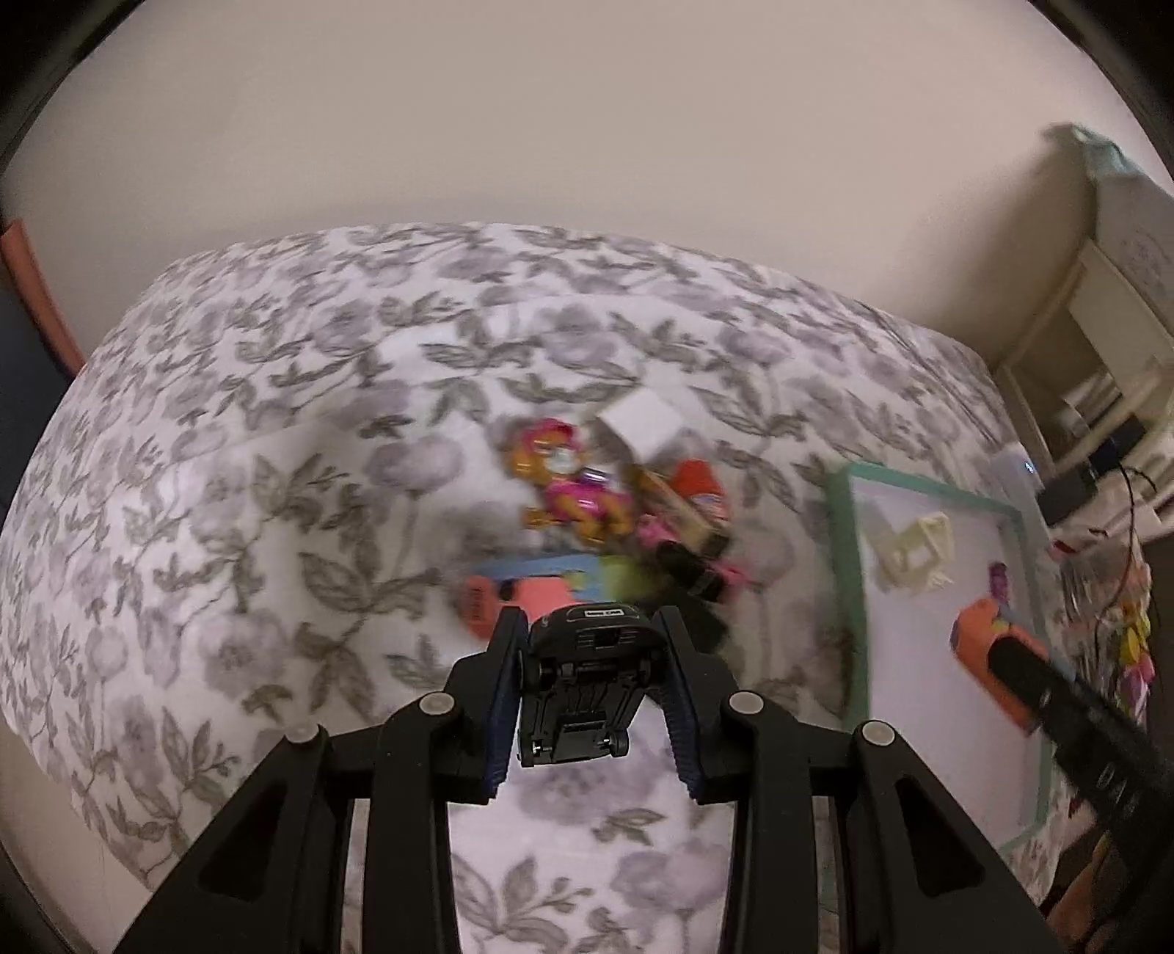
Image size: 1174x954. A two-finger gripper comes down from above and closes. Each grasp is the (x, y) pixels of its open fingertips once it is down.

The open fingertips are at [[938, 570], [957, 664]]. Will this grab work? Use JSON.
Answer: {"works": false, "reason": "slips"}

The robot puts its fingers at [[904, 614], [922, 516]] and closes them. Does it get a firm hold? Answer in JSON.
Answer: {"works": true}

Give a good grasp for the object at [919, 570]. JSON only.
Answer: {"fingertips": [[897, 519], [924, 609]]}

